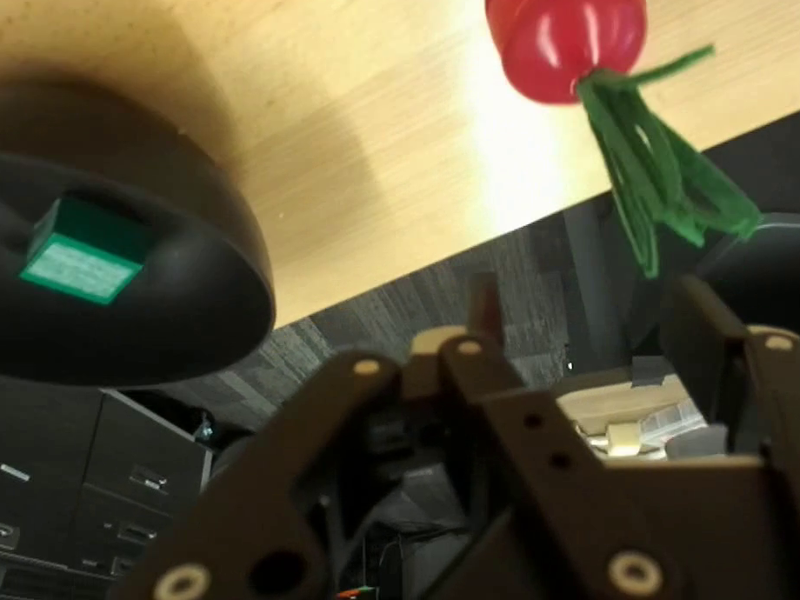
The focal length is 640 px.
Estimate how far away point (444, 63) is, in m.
0.256
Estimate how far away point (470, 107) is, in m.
0.274
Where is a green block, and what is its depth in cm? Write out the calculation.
Pixel: (90, 244)
Opposite edges: (73, 296), (102, 208)
Apparent size = √((102 − 73)² + (296 − 208)²) = 93 px
Real size ≈ 4.5 cm
Distance from the camera = focal length × real size ÷ apparent size = 640 × 4.5 ÷ 93 = 31.0 cm
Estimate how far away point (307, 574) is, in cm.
7.5
